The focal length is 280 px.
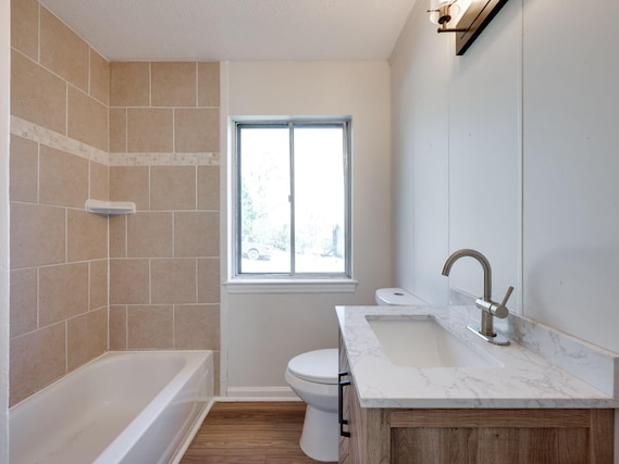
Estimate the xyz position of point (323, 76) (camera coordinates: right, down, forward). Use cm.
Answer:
(10, -106, 192)

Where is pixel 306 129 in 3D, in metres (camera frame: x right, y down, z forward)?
(-0.02, -0.76, 2.10)

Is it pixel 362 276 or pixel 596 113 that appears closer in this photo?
pixel 596 113

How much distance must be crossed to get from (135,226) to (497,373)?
2087 mm

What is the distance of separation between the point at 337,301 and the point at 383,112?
4.38 ft

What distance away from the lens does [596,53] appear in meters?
0.58

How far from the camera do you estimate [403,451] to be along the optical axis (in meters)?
0.54

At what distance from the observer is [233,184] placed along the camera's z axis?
6.67ft

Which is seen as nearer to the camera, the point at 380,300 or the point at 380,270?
the point at 380,300

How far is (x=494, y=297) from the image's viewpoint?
91 cm

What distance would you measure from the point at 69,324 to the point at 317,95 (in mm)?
2063

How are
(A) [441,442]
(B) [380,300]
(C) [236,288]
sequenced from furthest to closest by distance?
(C) [236,288]
(B) [380,300]
(A) [441,442]

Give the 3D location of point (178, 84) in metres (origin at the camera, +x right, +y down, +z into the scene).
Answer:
(-0.89, -1.00, 1.91)

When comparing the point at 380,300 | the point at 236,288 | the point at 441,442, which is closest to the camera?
the point at 441,442

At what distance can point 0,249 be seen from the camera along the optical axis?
53 cm

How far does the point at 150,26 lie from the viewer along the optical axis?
1.60m

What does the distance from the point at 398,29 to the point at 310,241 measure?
1424mm

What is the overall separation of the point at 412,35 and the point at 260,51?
0.93 meters

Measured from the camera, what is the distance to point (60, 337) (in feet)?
5.08

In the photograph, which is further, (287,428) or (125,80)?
(125,80)

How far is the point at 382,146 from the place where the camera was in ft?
6.35

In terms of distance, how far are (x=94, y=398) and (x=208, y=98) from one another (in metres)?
2.01

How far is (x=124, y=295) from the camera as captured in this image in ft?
6.29
